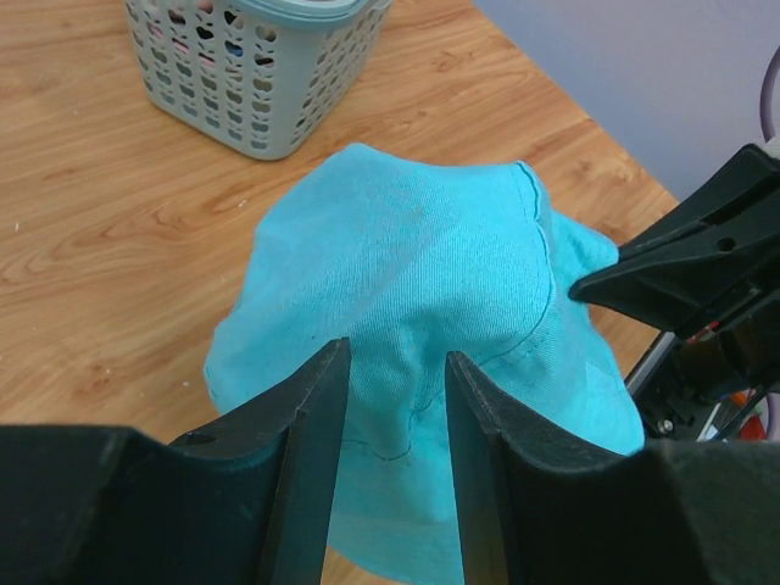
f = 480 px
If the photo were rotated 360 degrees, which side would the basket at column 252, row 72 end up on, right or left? left
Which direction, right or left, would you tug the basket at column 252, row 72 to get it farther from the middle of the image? left
